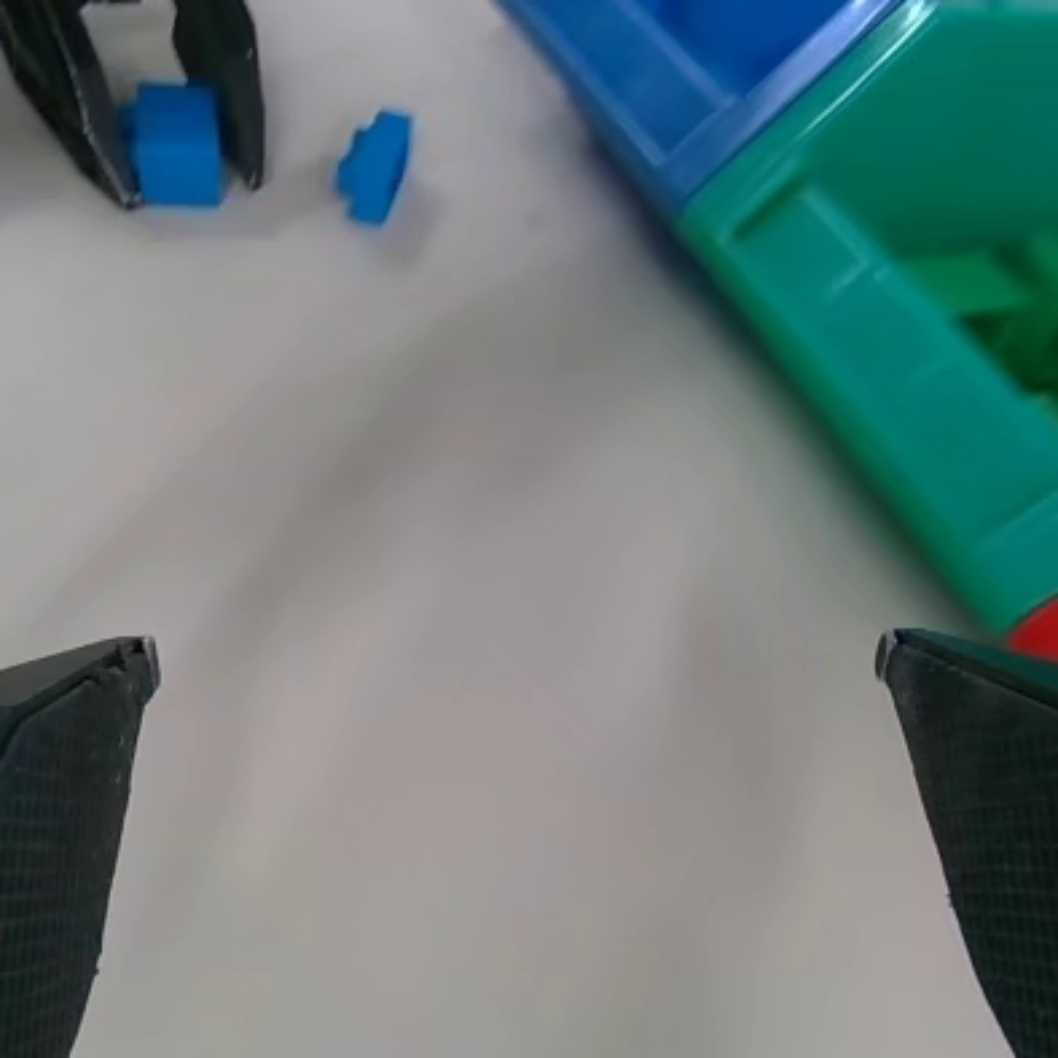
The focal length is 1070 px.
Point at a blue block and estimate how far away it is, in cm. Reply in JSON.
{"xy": [170, 122], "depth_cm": 24.8}
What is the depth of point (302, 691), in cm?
18.3
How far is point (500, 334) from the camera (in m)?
0.249
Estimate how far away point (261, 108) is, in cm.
26.9
